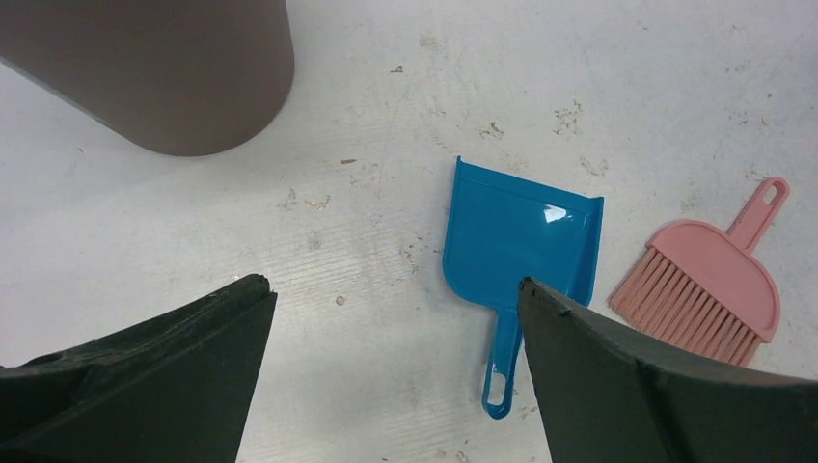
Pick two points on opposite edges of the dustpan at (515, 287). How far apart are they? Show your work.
Physical size ≈ 18.5 cm
Opposite edges: (496, 418), (531, 181)
Size in pixels = √((531 − 496)² + (418 − 181)²) = 240 px
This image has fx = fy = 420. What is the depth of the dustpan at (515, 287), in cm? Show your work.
Depth = focal length × physical size / size in pixels = 420 × 18.5 / 240 = 32.4 cm
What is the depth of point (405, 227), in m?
0.329
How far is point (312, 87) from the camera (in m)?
0.344
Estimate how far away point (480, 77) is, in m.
0.361
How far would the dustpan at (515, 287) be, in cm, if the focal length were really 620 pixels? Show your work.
Depth = focal length × physical size / size in pixels = 620 × 18.5 / 240 = 47.8 cm
